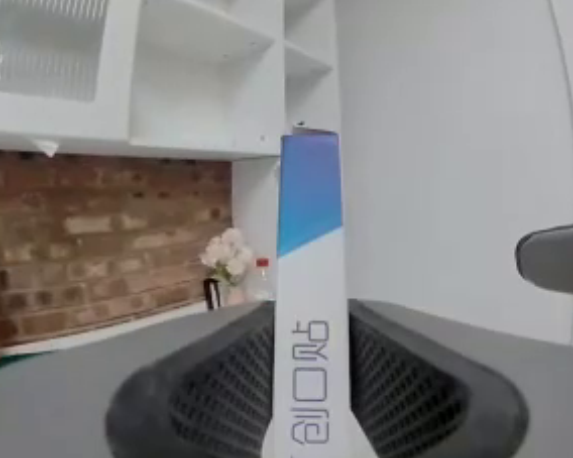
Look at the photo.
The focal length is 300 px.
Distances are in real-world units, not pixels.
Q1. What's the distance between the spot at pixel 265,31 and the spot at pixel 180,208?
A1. Going straight from the spot at pixel 265,31 to the spot at pixel 180,208 covers 60 centimeters.

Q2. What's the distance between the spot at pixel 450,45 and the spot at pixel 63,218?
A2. Going straight from the spot at pixel 450,45 to the spot at pixel 63,218 covers 144 centimeters.

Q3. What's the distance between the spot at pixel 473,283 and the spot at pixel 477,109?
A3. Going straight from the spot at pixel 473,283 to the spot at pixel 477,109 covers 67 centimeters.

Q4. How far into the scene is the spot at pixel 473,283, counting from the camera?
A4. The depth of the spot at pixel 473,283 is 108 centimeters.

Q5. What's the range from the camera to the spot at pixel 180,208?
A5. The camera depth at the spot at pixel 180,208 is 96 centimeters.

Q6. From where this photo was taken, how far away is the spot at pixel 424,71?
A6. In this image, the depth of the spot at pixel 424,71 is roughly 105 centimeters.

